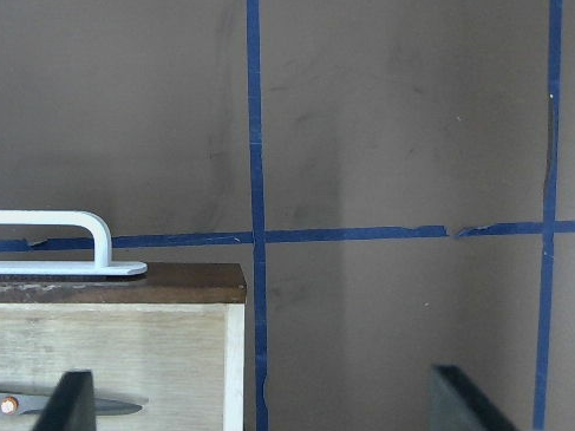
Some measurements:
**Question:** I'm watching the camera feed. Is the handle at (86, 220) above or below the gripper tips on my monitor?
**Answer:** above

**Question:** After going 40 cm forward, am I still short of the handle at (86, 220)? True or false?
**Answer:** false

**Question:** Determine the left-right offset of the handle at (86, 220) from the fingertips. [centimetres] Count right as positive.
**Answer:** -8.4

